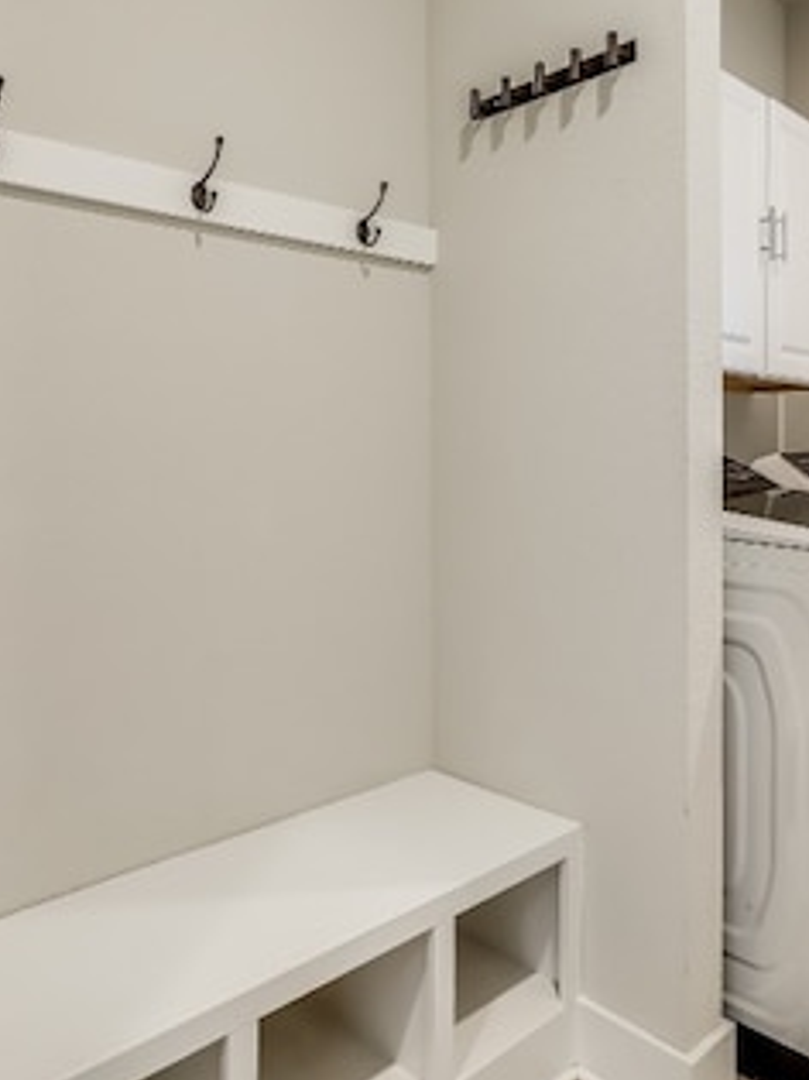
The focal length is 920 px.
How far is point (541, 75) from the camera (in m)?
1.74
